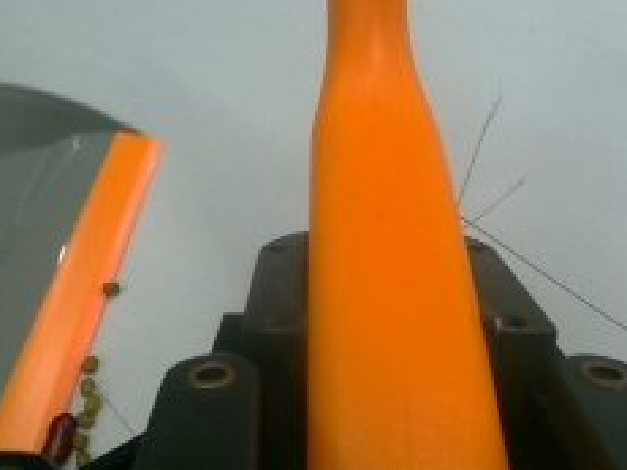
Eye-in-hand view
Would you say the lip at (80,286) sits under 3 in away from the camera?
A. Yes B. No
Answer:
B
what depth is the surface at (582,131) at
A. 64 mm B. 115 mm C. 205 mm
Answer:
C
